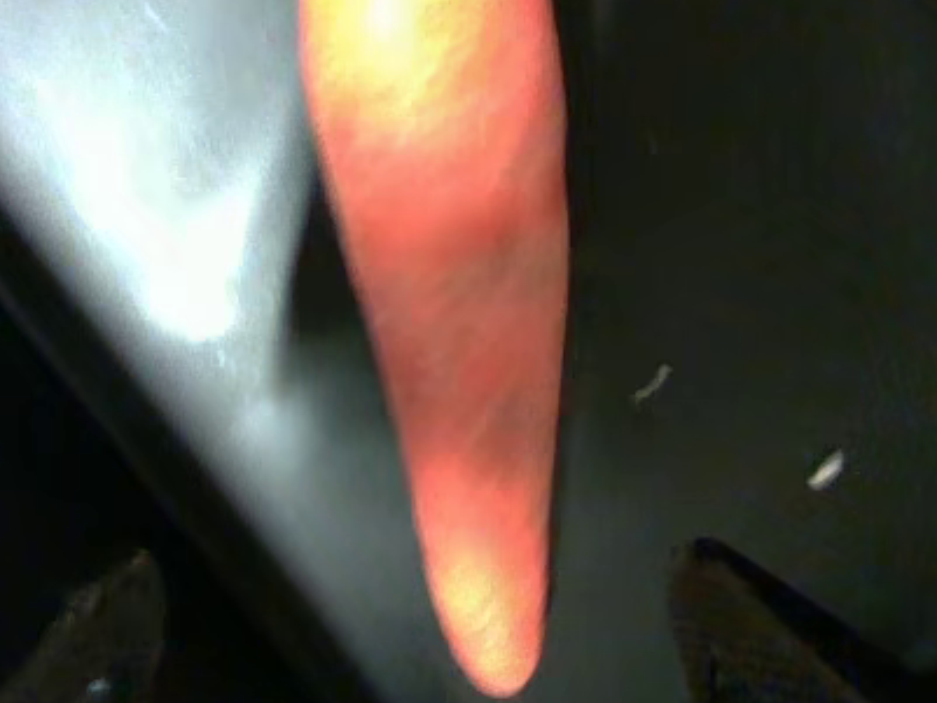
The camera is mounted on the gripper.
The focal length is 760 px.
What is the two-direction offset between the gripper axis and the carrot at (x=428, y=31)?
You'd move 0.002m to the right and 0.063m up.

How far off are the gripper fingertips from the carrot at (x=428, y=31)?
Looks like 0.068m.

